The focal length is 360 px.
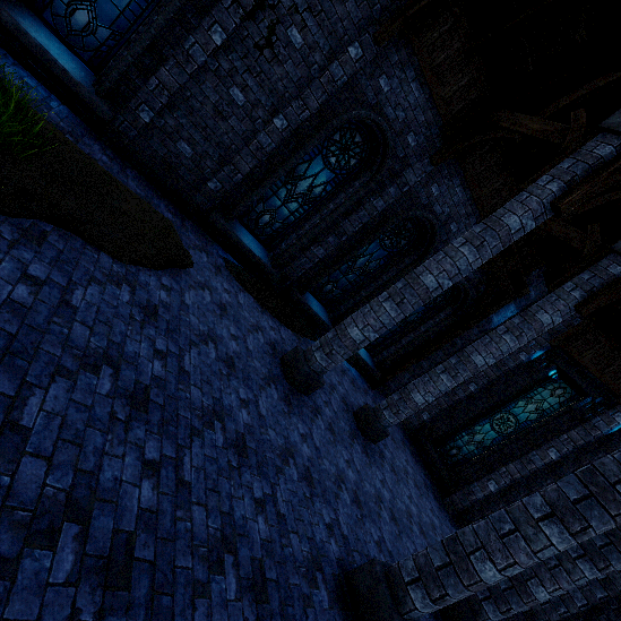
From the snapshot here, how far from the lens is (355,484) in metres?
6.71

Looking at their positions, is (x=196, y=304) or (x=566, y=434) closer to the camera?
(x=196, y=304)

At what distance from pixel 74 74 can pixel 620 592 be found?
15.5 m

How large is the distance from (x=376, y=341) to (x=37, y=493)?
38.6 ft

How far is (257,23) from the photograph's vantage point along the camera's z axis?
6757mm

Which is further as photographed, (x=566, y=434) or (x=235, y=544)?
(x=566, y=434)

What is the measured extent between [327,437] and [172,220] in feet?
17.9

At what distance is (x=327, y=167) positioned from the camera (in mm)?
9075

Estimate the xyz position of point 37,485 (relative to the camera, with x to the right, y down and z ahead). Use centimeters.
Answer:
(-183, 118, 231)

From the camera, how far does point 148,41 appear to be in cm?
628

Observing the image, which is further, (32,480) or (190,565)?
(190,565)

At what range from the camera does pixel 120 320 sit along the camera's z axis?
4.08 meters

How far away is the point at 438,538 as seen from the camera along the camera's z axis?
877 cm

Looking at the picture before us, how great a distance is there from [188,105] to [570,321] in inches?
513

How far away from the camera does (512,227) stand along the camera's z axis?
20.8 feet

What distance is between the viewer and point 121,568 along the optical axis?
2.41 metres

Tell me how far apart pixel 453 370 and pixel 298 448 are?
465 cm

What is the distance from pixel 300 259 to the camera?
32.3ft

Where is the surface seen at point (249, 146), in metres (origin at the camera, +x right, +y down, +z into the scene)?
(-1.33, -3.51, 7.86)

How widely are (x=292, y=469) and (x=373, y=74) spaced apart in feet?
25.7

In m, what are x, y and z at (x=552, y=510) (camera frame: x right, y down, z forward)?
(2.54, 2.11, 3.85)

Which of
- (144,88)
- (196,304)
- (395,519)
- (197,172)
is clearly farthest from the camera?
(197,172)

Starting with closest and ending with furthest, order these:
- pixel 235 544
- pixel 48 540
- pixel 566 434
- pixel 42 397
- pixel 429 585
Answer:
pixel 48 540, pixel 42 397, pixel 235 544, pixel 429 585, pixel 566 434
